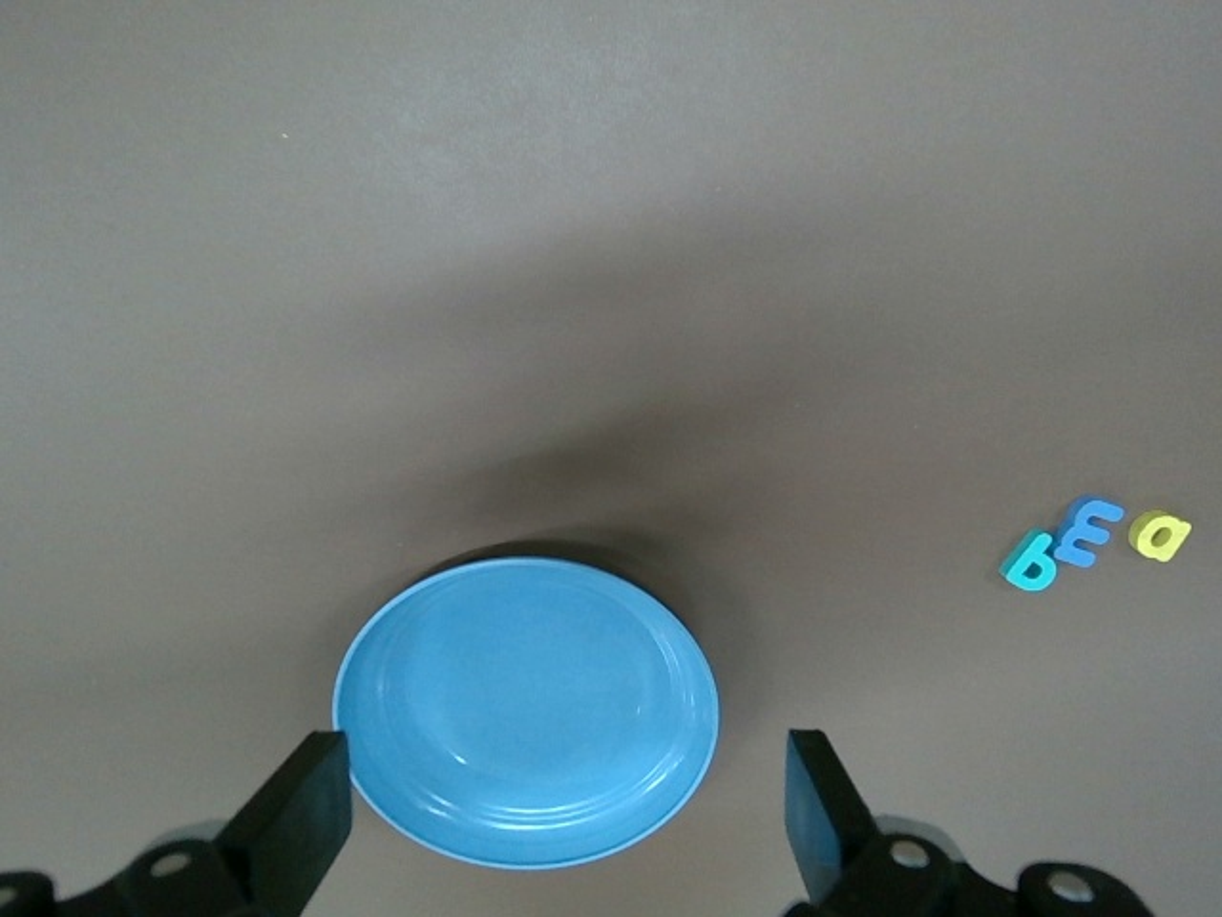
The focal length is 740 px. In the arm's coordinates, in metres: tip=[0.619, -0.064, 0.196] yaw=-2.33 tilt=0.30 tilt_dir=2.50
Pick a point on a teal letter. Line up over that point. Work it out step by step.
Teal letter: pixel (1028, 568)
Where the gripper would land: (577, 436)
Gap right in the picture ≈ 0.234 m
Gap up in the picture ≈ -0.081 m
Picture right, in the arm's axes = (cos(yaw), sin(yaw)) = (cos(-2.33), sin(-2.33)) = (-0.688, -0.725)
Picture up, in the arm's axes = (-sin(yaw), cos(yaw)) = (0.725, -0.688)
Move = gap right * picture right + gap up * picture up = 0.234 * (-0.688, -0.725) + (-0.081) * (0.725, -0.688) = (-0.220, -0.114) m
Target = tip + move = (0.619, -0.064) + (-0.220, -0.114) = (0.399, -0.178) m
Length of the move = sqrt((-0.220)^2 + (-0.114)^2) = 0.248 m
Lined up to begin with (within 0.02 m)? 0.248 >= 0.02, so no
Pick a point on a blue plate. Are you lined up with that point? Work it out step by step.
Blue plate: pixel (527, 702)
Where the gripper would land: (577, 436)
Gap right in the picture ≈ -0.033 m
Gap up in the picture ≈ -0.148 m
Picture right, in the arm's axes = (cos(yaw), sin(yaw)) = (cos(-2.33), sin(-2.33)) = (-0.688, -0.725)
Picture up, in the arm's axes = (-sin(yaw), cos(yaw)) = (0.725, -0.688)
Move = gap right * picture right + gap up * picture up = -0.033 * (-0.688, -0.725) + (-0.148) * (0.725, -0.688) = (-0.085, 0.126) m
Target = tip + move = (0.619, -0.064) + (-0.085, 0.126) = (0.534, 0.062) m
Length of the move = sqrt((-0.085)^2 + 0.126^2) = 0.152 m
Lined up (within 0.02 m)? 0.152 >= 0.02, so no
